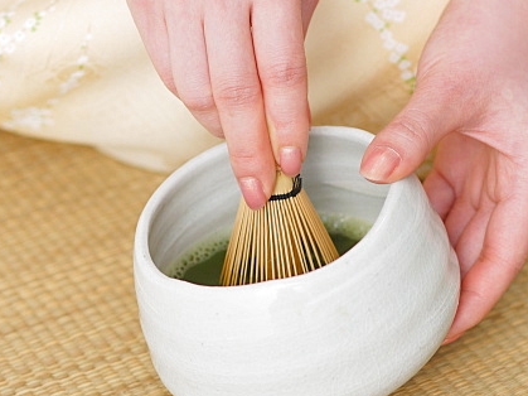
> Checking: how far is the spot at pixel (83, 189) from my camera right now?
~97.4 cm
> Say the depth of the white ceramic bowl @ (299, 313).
~73.7 cm
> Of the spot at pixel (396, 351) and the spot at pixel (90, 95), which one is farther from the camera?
The spot at pixel (90, 95)
